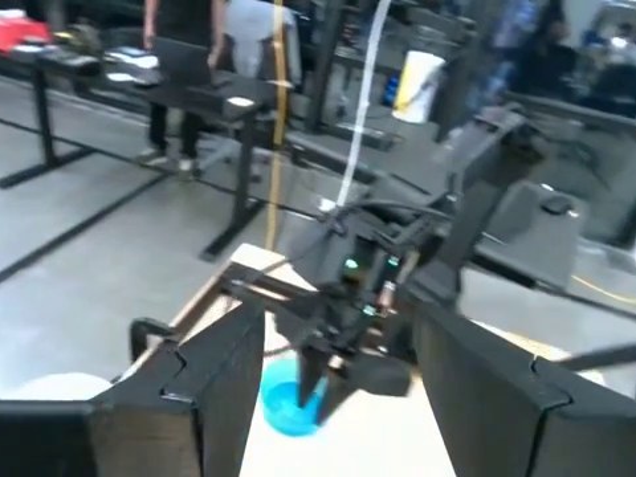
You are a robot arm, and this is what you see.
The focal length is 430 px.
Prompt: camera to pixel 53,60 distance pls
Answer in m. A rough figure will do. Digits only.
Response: 2.1

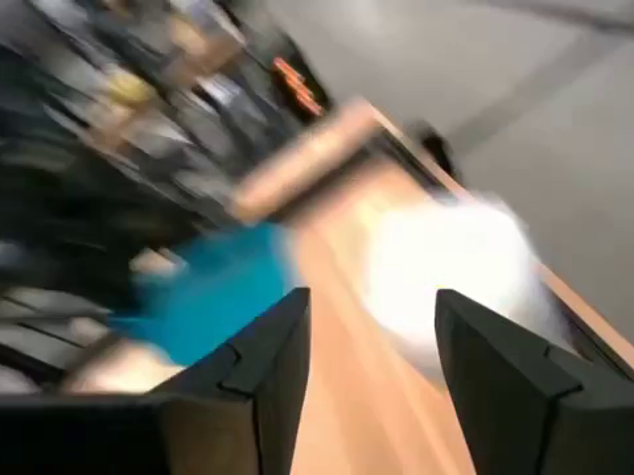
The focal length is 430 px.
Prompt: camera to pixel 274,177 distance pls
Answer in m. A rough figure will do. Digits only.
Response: 0.9

